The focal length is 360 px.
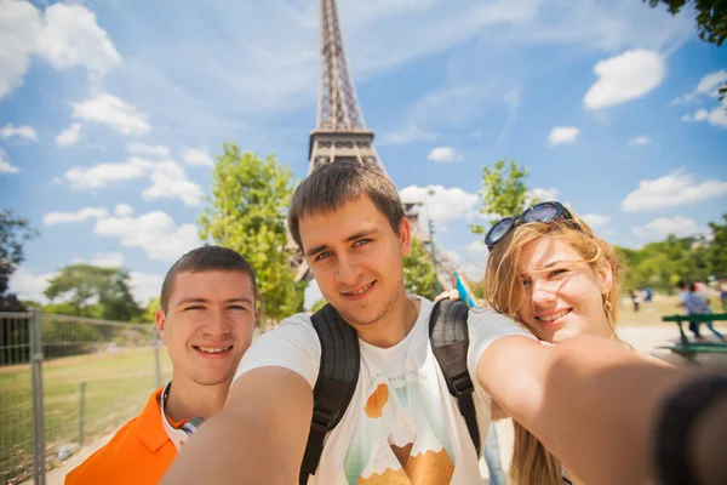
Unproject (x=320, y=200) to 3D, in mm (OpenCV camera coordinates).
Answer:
(-221, -215, 1869)

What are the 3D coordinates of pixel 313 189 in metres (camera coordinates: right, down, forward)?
(-0.27, -0.28, 1.92)

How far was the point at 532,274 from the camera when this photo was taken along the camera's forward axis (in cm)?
208

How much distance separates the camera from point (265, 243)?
1324 centimetres

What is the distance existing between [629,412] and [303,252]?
62.3 inches

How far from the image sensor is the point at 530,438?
76.0 inches

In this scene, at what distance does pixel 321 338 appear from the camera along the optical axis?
173 centimetres

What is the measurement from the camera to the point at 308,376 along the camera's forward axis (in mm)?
1508

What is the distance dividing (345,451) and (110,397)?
7.47 metres

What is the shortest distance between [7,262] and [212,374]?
2685 cm

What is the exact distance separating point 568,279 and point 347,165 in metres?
1.40

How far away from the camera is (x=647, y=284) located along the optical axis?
47344mm

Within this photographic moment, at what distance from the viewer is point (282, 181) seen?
1432 centimetres

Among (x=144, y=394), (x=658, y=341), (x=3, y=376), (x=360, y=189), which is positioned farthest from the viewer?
(x=658, y=341)

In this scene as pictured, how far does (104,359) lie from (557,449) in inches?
256

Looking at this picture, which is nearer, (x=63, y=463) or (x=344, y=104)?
(x=63, y=463)

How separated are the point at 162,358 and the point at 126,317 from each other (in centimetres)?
5797

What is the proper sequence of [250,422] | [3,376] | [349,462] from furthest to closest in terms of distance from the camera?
1. [3,376]
2. [349,462]
3. [250,422]

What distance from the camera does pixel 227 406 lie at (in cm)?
117

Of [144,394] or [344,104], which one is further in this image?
[344,104]

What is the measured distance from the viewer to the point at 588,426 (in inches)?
32.8

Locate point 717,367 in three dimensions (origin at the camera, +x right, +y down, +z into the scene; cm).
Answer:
(60, 21, 62)

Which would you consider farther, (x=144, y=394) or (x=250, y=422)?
(x=144, y=394)
